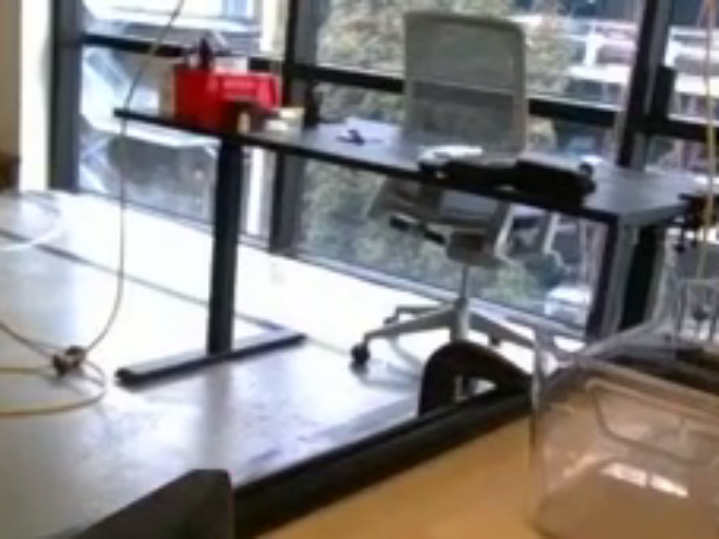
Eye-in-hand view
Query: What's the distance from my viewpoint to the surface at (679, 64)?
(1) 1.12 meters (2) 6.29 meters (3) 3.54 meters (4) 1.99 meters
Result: (3) 3.54 meters
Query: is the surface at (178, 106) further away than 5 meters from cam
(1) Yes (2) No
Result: (2) No
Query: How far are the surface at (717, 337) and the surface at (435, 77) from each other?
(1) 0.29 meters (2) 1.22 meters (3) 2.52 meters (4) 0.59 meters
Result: (3) 2.52 meters
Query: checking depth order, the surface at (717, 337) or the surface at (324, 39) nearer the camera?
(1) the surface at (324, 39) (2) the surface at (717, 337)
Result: (2) the surface at (717, 337)
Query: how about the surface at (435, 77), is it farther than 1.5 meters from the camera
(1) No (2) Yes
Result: (2) Yes
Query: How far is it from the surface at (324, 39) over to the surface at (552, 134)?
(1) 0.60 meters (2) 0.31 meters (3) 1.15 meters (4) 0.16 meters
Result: (3) 1.15 meters
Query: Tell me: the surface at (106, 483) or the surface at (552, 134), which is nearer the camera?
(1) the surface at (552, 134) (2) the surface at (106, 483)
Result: (2) the surface at (106, 483)
